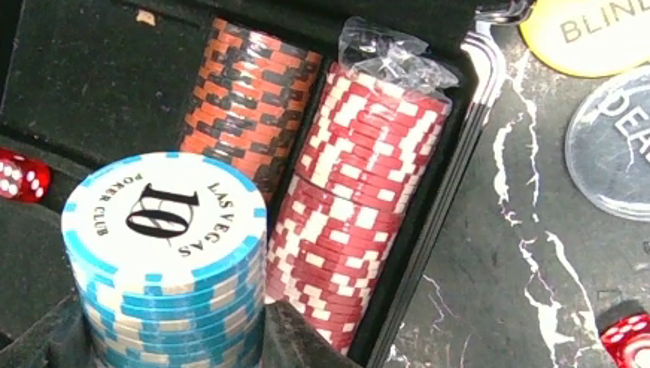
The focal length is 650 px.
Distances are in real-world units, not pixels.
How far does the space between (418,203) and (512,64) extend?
0.195 feet

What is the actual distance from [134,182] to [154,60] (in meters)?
0.143

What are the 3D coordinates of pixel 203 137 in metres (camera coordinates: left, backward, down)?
(0.041, -0.215, -0.015)

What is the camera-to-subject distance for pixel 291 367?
0.102 meters

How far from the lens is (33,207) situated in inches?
10.40

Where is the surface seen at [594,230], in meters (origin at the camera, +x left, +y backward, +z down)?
(-0.090, -0.238, 0.016)

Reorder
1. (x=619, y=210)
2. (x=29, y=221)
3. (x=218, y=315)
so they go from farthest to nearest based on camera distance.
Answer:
(x=29, y=221) → (x=619, y=210) → (x=218, y=315)

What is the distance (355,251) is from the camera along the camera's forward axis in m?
0.210

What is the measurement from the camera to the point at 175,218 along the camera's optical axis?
12.1 cm

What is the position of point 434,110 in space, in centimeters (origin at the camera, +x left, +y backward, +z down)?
(-3.2, -20.6, -2.2)

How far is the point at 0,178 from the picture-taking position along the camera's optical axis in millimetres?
254

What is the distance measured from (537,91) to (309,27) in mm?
83

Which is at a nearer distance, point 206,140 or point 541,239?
point 206,140

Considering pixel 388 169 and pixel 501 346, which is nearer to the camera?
pixel 388 169

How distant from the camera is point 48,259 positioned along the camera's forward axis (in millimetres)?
277

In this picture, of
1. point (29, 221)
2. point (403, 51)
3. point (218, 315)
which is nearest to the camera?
point (218, 315)

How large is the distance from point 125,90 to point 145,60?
0.015m

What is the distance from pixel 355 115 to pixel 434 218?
42mm

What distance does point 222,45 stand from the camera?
8.36 inches

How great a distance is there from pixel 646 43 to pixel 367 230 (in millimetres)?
106

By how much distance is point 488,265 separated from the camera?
0.807ft

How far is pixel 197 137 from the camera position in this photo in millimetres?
217

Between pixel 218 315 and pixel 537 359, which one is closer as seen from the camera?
pixel 218 315
